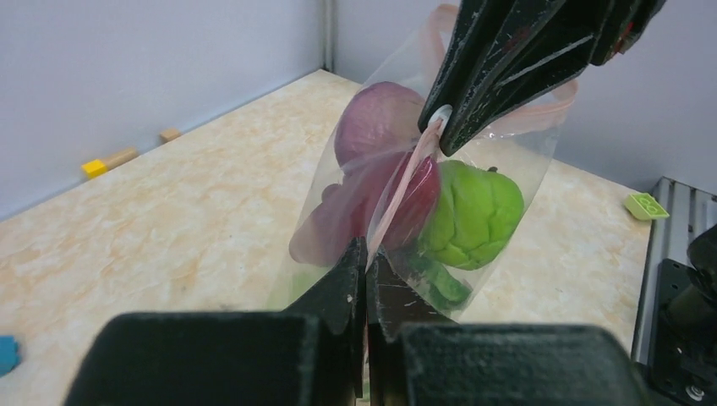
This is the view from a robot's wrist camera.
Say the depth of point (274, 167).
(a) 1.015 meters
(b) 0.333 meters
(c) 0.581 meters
(c) 0.581 meters

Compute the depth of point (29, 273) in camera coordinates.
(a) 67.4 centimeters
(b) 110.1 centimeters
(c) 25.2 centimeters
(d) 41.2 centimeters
(d) 41.2 centimeters

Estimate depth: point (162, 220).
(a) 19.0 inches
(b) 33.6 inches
(a) 19.0 inches

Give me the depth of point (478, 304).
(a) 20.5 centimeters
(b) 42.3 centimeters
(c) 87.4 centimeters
(b) 42.3 centimeters

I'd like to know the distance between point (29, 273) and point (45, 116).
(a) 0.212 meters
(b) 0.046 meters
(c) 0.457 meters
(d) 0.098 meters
(a) 0.212 meters

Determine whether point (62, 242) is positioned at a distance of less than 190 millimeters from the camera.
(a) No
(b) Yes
(a) No

